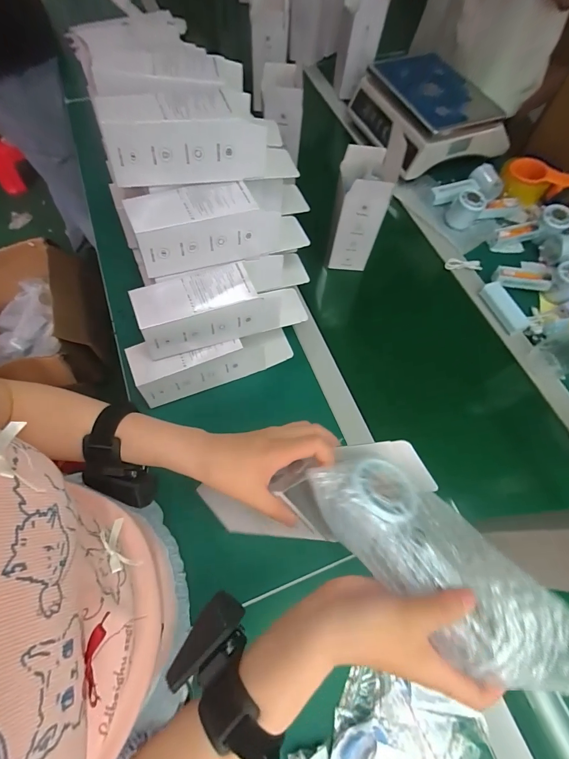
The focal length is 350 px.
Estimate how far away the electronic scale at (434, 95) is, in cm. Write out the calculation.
Edge pixels: (350, 117), (504, 117)
Actual span ≈ 36.1 cm
Apparent span = 504 - 350 = 154 px
Depth = focal length · actual span / apparent span = 350 · 36.1 / 154 = 82.0 cm
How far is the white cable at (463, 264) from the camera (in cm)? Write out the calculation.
Edge pixels: (444, 265), (480, 264)
Actual span ≈ 7.3 cm
Apparent span = √((480 - 444)² + (265 - 264)²) = 36 px
Depth = focal length · actual span / apparent span = 350 · 7.3 / 36 = 71.0 cm
